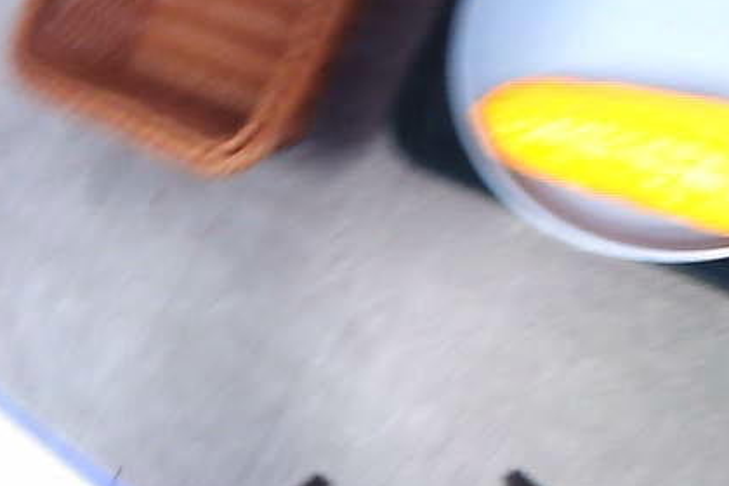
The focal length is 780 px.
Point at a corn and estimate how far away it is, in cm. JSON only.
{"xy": [643, 158], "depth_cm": 30.1}
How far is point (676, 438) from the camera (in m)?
0.314
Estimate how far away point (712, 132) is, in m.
0.289
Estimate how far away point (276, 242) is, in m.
0.412
